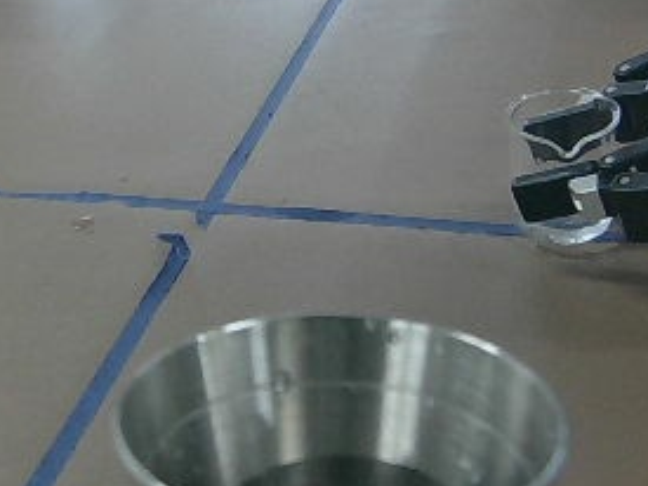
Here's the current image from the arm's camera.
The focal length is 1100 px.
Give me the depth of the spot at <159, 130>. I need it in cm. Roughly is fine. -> 65 cm.
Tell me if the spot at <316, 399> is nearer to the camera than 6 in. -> No.
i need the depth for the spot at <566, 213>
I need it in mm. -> 489 mm.
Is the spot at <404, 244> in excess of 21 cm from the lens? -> Yes.
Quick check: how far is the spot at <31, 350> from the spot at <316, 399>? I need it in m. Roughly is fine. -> 0.28 m.
